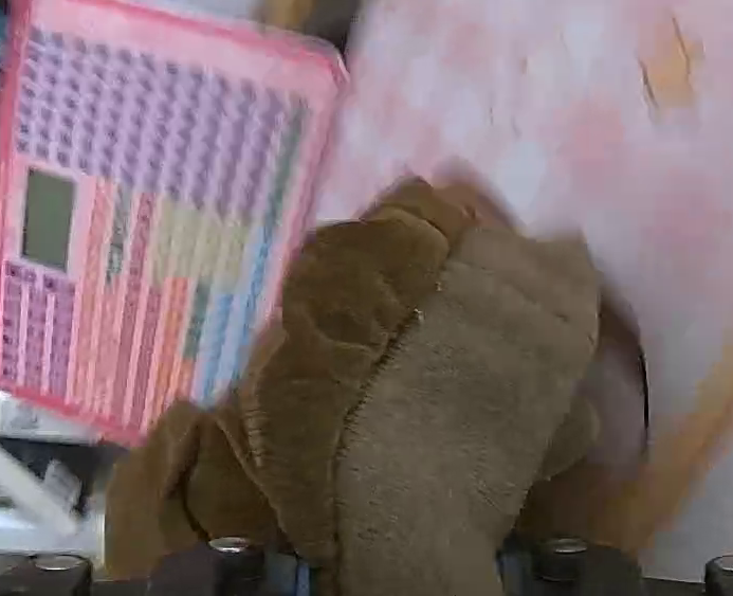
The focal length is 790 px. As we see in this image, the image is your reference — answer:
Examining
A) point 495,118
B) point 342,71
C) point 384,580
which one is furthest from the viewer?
point 342,71

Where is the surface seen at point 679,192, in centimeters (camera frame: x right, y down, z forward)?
(9.3, -3.2, 22.2)

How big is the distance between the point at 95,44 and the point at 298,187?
5.98 inches

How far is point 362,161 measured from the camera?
43.4 centimetres

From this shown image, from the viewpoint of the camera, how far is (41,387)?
0.547m

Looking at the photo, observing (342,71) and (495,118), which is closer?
(495,118)

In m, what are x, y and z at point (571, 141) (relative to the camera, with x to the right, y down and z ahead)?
(0.075, -0.058, 0.279)

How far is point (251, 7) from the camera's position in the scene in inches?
17.27

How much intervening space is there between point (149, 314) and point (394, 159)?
7.69 inches

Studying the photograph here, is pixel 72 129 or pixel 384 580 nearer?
pixel 384 580

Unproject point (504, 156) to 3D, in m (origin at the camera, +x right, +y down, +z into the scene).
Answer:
(0.057, -0.060, 0.324)

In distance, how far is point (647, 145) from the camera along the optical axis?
0.237 meters

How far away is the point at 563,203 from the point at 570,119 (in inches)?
1.26

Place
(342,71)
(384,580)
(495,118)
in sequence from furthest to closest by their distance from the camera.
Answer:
(342,71) → (495,118) → (384,580)

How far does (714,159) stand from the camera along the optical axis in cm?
20.8

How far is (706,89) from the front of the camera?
212 mm

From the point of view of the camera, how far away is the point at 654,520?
0.216 m

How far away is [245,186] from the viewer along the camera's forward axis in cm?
45.5

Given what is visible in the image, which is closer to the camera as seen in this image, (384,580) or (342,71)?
(384,580)

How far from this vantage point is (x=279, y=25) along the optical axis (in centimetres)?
43.4

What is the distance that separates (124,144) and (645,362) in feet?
1.131

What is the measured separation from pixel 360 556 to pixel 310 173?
35.5 cm

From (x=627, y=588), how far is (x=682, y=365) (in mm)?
146
